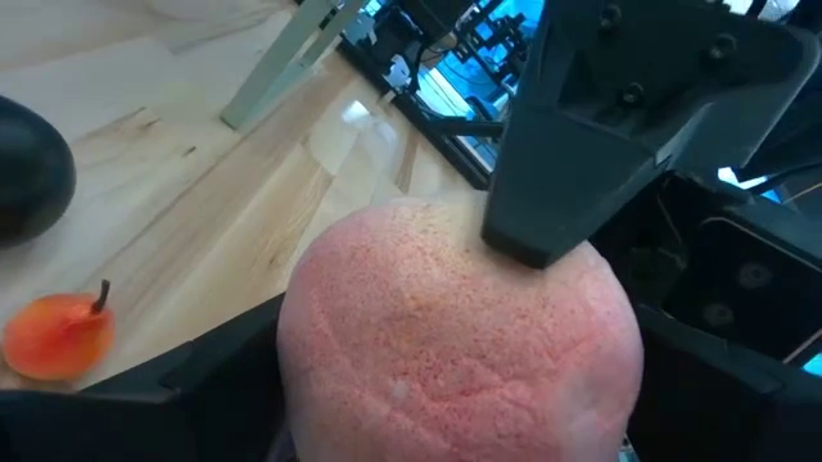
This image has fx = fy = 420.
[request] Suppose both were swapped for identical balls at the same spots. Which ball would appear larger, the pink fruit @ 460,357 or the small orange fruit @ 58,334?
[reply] The pink fruit
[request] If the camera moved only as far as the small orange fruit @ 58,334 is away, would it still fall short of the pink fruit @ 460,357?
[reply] No
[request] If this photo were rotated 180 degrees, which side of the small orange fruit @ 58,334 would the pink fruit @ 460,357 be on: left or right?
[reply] Left
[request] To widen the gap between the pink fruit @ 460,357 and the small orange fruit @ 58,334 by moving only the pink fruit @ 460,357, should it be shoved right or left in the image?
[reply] Right
